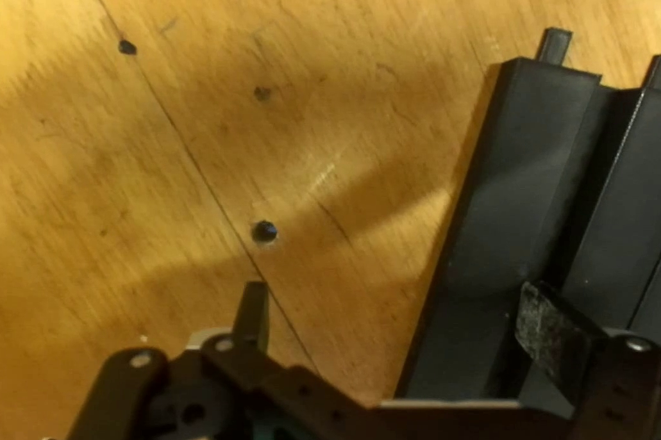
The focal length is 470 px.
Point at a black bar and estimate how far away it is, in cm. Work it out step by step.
Location: (531, 154)
Edge pixels: (453, 221), (548, 252)
Size in pixels = sqrt((548 - 453)**2 + (252 - 221)**2) = 100 px
True size ~ 3.4 cm
Distance from the camera = focal length * true size / size in pixels = 470 * 3.4 / 100 = 16.0 cm
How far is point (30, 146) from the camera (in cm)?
16.8
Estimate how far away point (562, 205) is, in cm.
15.6
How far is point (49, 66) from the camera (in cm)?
16.1
